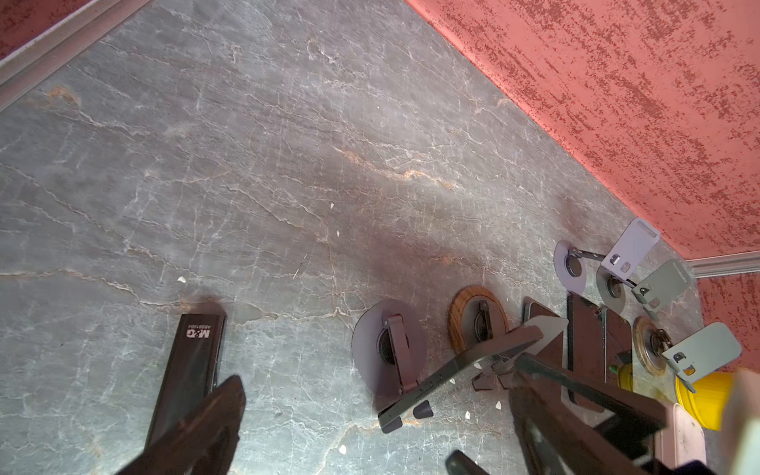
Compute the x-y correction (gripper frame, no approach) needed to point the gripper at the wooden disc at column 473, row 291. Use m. The in-plane displacement from the gripper axis to the wooden disc at column 473, row 291 amounts to 0.123 meters to the right and 0.118 meters down.
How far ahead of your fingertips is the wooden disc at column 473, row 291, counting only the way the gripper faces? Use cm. Along the tool axis, the wooden disc at column 473, row 291 sits beyond the tool tip by 20.5 centimeters.
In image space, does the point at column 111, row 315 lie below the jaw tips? No.
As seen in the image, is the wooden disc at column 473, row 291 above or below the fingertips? The wooden disc at column 473, row 291 appears above the fingertips in the image.
